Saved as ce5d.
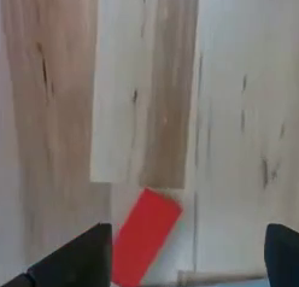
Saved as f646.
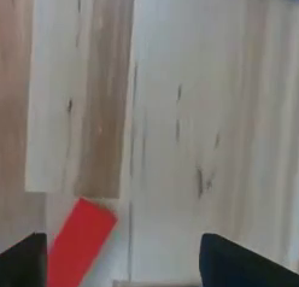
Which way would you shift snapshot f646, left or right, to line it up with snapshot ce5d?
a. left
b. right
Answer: b. right
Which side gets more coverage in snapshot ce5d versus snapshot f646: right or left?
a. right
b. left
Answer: b. left
